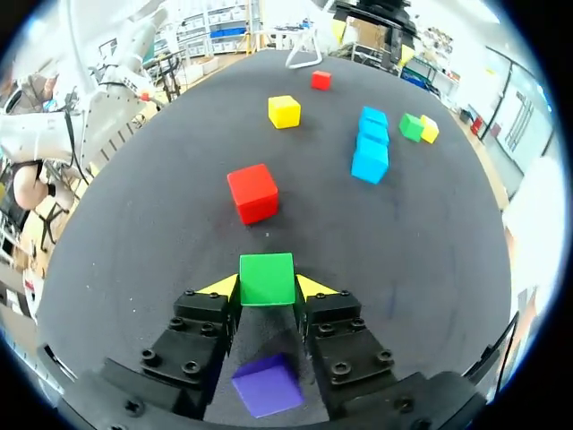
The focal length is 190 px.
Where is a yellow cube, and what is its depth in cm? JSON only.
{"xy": [283, 107], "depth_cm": 19.5}
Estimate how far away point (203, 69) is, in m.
2.30
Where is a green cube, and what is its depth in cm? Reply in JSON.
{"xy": [265, 273], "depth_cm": 9.3}
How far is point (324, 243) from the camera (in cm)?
13.9
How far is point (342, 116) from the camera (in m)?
0.24
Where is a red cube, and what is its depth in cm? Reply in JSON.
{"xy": [252, 184], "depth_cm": 13.1}
